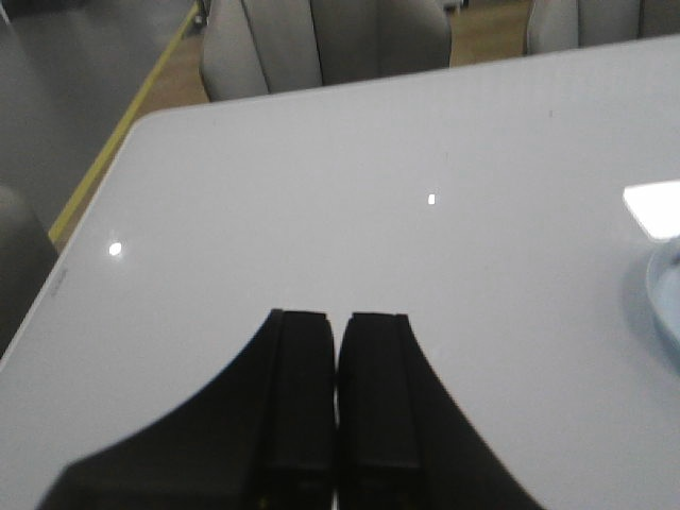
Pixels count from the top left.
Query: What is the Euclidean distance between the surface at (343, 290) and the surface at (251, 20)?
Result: 70.4 cm
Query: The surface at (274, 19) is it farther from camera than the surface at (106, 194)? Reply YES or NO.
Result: YES
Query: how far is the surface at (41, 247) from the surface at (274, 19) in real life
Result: 59.6 cm
